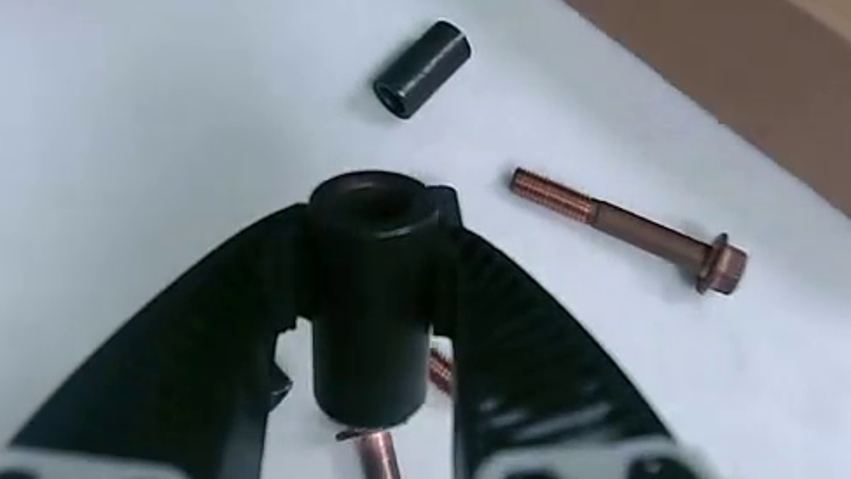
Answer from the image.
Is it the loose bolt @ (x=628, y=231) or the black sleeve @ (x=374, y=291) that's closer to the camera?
the black sleeve
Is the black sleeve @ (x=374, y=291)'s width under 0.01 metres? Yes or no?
no
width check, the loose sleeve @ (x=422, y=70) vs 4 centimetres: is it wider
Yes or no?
no
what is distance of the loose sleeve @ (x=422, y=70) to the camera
26.5 centimetres
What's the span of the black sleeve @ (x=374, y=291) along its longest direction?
4.5 centimetres
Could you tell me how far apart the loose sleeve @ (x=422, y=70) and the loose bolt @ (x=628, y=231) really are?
8.4 centimetres
